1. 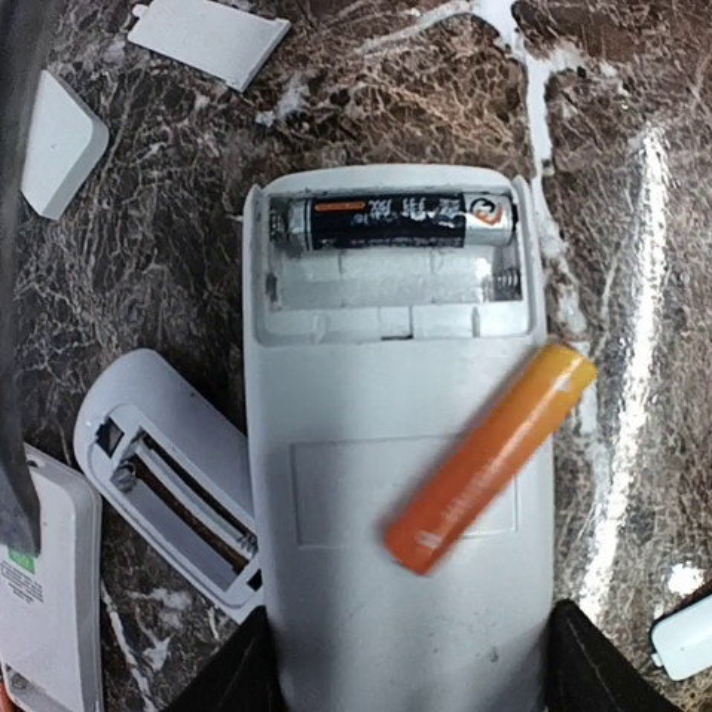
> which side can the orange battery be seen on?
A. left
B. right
B
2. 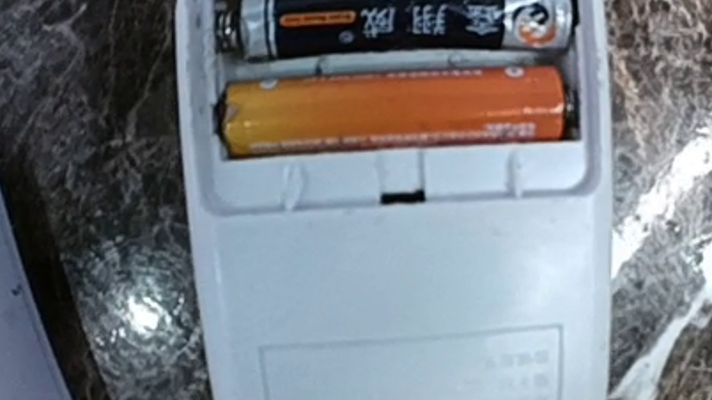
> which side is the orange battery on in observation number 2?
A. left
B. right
B
